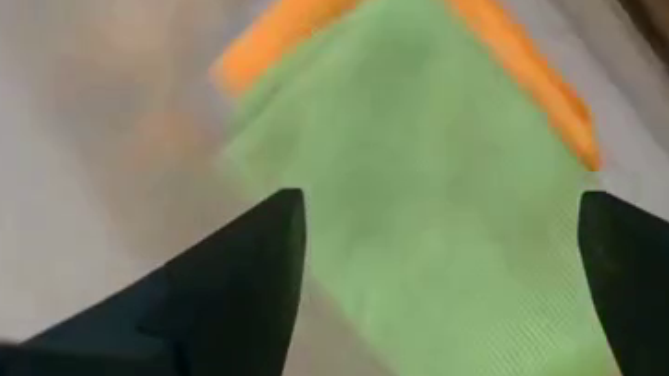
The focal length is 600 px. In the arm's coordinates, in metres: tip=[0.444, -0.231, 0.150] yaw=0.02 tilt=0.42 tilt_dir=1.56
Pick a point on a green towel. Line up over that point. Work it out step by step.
Green towel: pixel (428, 187)
Spot straight below the gripper: (427, 191)
Error right in the picture ≈ 0.000 m
Error up in the picture ≈ 0.001 m
Picture right, in the arm's axes = (cos(yaw), sin(yaw)) = (cos(0.02), sin(0.02)) = (1.000, 0.020)
Picture up, in the arm's axes = (-sin(yaw), cos(yaw)) = (-0.020, 1.000)
Move = error right × picture right + error up × picture up = 0.000 × (1.000, 0.020) + 0.001 × (-0.020, 1.000) = (0.000, 0.001) m
Target = tip + move = (0.444, -0.231) + (0.000, 0.001) = (0.444, -0.230) m
Length of the move = √(0.000² + 0.001²) = 0.001 m
Lined up before the move (within 0.02 m)? 0.001 < 0.02, so yes
